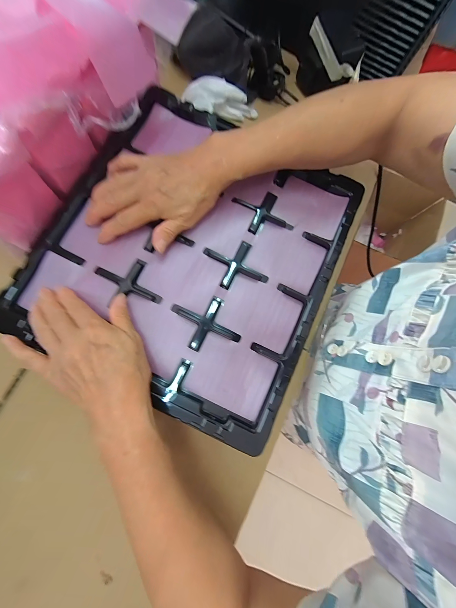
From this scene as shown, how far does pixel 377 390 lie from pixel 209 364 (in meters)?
0.167

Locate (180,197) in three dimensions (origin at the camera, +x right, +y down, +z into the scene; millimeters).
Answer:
(-53, -119, 251)

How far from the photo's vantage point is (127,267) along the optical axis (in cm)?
27.9

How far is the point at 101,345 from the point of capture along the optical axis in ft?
0.713

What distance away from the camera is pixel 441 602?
0.136 meters

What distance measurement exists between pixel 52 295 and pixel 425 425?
1.184ft

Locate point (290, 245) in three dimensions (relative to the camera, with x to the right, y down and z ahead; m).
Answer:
(0.083, -0.077, 0.298)

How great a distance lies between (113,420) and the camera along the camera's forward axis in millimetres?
197

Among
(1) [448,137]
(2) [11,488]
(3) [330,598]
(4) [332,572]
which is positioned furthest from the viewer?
(4) [332,572]

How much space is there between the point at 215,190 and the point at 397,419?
27.9cm

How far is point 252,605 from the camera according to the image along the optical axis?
19.0cm

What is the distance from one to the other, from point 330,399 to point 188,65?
528 millimetres

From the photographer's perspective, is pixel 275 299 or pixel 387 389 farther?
pixel 275 299

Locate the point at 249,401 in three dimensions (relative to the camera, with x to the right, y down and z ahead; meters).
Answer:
(0.024, 0.111, 0.257)

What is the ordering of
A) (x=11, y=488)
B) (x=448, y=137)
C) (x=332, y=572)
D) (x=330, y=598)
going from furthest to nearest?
(x=332, y=572)
(x=11, y=488)
(x=448, y=137)
(x=330, y=598)

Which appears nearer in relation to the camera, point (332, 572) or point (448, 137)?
point (448, 137)

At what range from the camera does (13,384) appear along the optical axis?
28.1cm

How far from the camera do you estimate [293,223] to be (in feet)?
0.998

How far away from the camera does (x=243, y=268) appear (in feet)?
0.930

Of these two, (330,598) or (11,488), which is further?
(11,488)

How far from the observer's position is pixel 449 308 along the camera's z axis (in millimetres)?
178

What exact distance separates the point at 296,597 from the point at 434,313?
279mm

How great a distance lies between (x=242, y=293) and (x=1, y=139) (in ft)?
0.846
